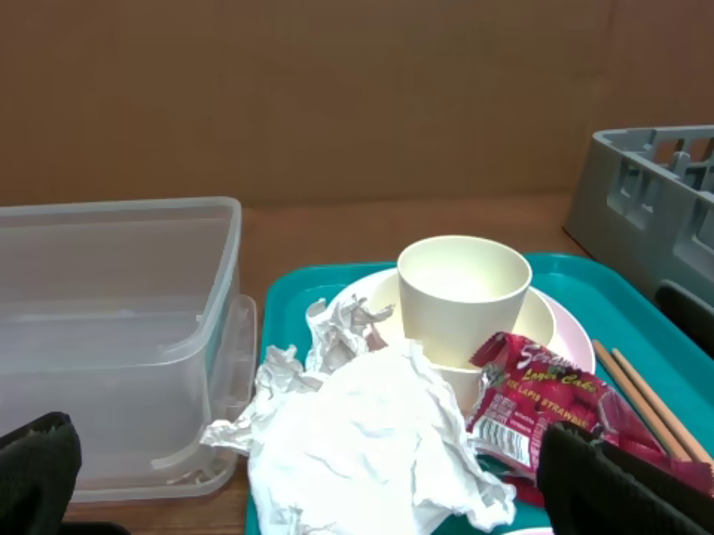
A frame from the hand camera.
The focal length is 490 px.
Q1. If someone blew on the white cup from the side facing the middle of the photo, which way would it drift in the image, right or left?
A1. Right.

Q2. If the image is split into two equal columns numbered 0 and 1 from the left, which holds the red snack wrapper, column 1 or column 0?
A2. Column 1.

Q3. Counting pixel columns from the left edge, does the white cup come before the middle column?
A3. No.

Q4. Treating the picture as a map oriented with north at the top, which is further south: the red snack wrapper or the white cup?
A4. The red snack wrapper.

